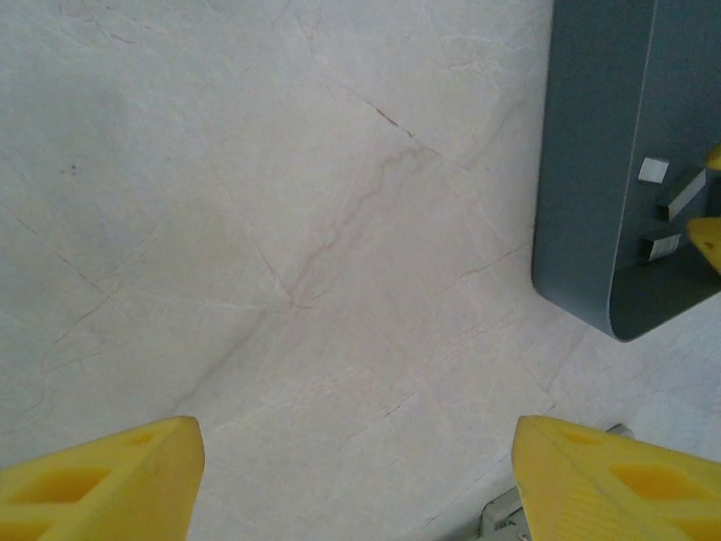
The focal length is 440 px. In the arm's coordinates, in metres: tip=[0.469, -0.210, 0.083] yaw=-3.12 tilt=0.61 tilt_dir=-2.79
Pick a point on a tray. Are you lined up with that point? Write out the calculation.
Tray: pixel (597, 169)
Where the gripper would land if lowered straight down: (253, 341)
Error right in the picture: about 0.127 m
Error up in the picture: about 0.051 m
Picture right, in the arm's axes = (cos(yaw), sin(yaw)) = (cos(-3.12), sin(-3.12)) = (-1.000, -0.022)
Picture up, in the arm's axes = (-sin(yaw), cos(yaw)) = (0.022, -1.000)
Move = error right * picture right + error up * picture up = 0.127 * (-1.000, -0.022) + 0.051 * (0.022, -1.000) = (-0.126, -0.054) m
New position = tip + move = (0.469, -0.210) + (-0.126, -0.054) = (0.343, -0.264) m
Length of the move = sqrt((-0.126)^2 + (-0.054)^2) = 0.137 m
Lined up (within 0.02 m)? 0.137 >= 0.02, so no
